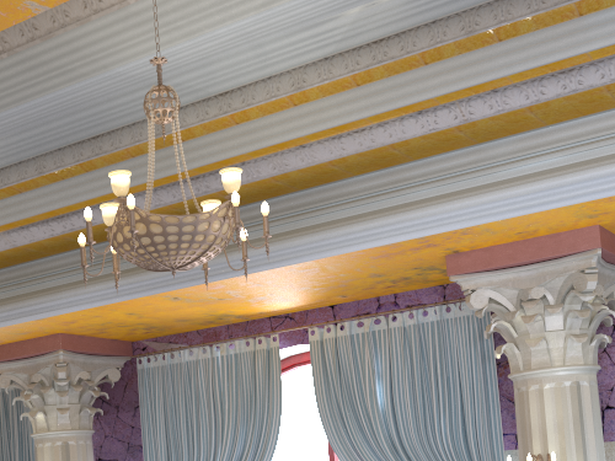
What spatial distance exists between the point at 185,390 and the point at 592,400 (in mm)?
3913

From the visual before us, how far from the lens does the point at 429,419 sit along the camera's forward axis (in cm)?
863

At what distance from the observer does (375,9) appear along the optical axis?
6.51 meters

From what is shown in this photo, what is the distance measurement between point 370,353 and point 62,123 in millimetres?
3178

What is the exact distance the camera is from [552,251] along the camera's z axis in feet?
24.2

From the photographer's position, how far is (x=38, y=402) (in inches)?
383

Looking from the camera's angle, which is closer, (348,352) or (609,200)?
(609,200)

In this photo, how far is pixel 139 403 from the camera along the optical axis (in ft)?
33.2

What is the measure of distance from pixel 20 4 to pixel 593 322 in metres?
5.30

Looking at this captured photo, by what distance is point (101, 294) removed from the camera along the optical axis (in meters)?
8.31

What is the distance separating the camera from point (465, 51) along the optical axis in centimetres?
646

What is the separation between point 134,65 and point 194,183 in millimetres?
967

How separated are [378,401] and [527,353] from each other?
168 cm

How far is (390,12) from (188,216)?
193cm

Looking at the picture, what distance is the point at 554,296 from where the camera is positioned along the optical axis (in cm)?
755

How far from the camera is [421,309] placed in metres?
8.83

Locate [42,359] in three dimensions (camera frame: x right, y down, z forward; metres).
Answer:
(-2.48, 1.18, 9.67)

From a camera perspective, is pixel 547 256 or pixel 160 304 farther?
pixel 160 304

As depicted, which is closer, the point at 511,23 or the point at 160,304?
the point at 511,23

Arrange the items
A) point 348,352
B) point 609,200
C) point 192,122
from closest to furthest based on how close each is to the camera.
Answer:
point 609,200, point 192,122, point 348,352

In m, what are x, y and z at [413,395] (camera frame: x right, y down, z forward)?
(0.88, 1.36, 8.74)

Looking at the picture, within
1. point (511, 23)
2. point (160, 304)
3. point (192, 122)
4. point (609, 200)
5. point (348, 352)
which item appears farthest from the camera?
point (348, 352)

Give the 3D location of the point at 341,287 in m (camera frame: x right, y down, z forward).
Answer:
(0.27, 0.46, 8.56)
